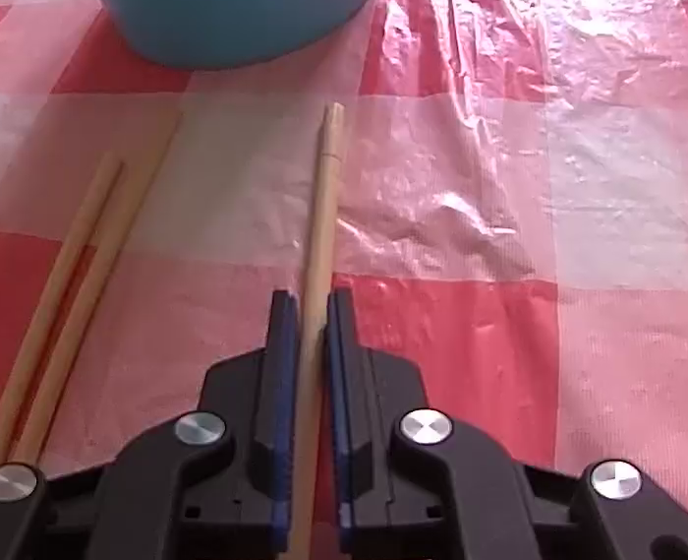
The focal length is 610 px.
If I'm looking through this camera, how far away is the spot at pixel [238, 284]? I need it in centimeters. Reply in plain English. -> Seen from the camera, the spot at pixel [238, 284] lies at a depth of 14.2 cm.
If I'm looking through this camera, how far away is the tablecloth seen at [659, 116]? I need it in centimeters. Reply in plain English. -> Seen from the camera, the tablecloth seen at [659, 116] lies at a depth of 14.9 cm.
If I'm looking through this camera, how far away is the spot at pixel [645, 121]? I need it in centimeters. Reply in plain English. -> Seen from the camera, the spot at pixel [645, 121] lies at a depth of 14.9 cm.
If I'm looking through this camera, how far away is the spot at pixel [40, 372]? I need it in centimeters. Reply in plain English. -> Seen from the camera, the spot at pixel [40, 372] lies at a depth of 13.7 cm.
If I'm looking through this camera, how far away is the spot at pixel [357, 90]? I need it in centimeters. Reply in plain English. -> Seen from the camera, the spot at pixel [357, 90] lies at a depth of 16.8 cm.
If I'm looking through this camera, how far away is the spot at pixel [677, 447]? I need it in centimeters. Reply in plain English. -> Seen from the camera, the spot at pixel [677, 447] lies at a depth of 10.9 cm.
